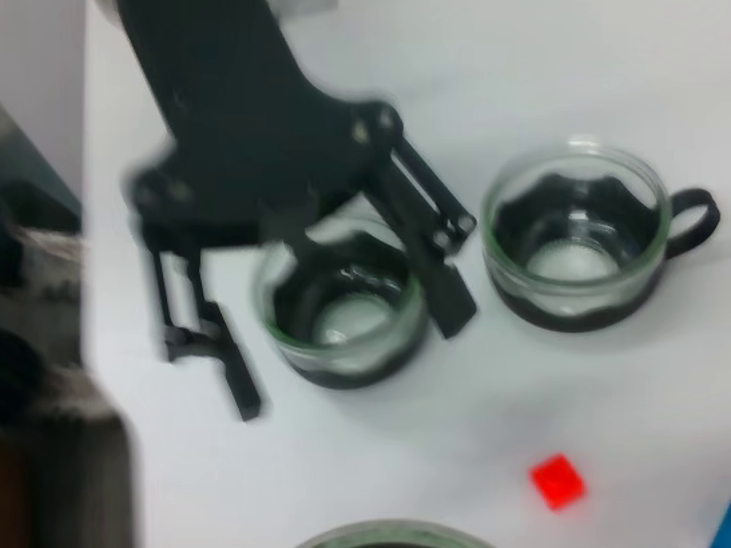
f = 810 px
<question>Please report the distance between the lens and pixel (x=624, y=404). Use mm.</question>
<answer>333 millimetres</answer>
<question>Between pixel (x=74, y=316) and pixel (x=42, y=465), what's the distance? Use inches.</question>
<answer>9.7 inches</answer>
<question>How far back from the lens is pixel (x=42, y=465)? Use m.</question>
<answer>1.242 metres</answer>
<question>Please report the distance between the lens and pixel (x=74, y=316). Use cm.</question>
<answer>134.4 centimetres</answer>
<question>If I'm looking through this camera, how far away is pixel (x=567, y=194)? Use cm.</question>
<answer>35.9 centimetres</answer>
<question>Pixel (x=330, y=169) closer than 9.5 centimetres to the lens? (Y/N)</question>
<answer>N</answer>
